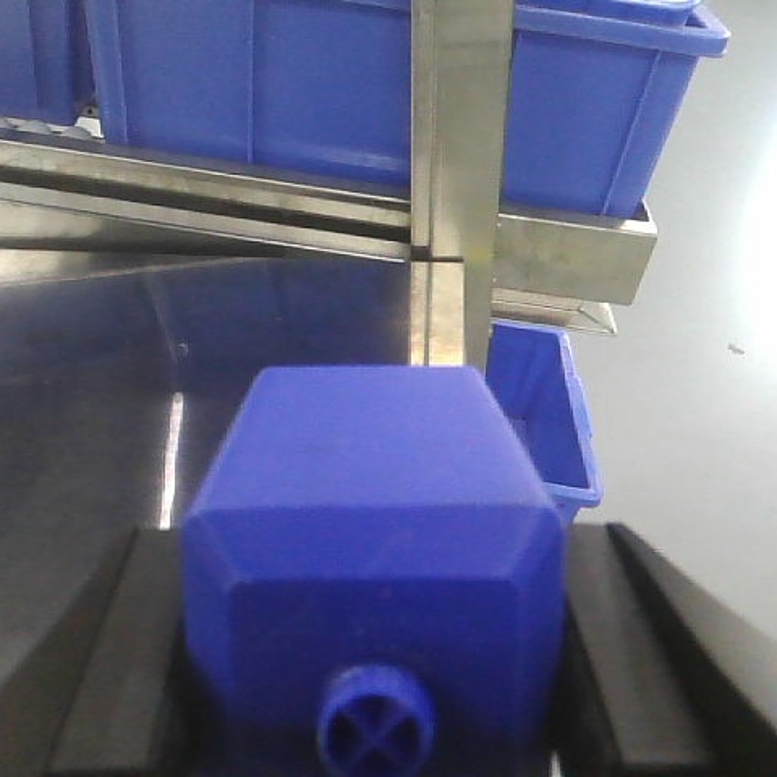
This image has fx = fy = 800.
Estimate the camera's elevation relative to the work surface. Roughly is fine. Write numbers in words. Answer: Thirty centimetres.
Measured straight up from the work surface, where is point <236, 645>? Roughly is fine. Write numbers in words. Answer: Twenty-four centimetres.
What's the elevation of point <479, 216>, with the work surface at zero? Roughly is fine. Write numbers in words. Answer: Three centimetres.
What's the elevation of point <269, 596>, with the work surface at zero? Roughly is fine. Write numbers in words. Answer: Twenty-four centimetres.
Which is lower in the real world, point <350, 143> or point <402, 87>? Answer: Point <350, 143>.
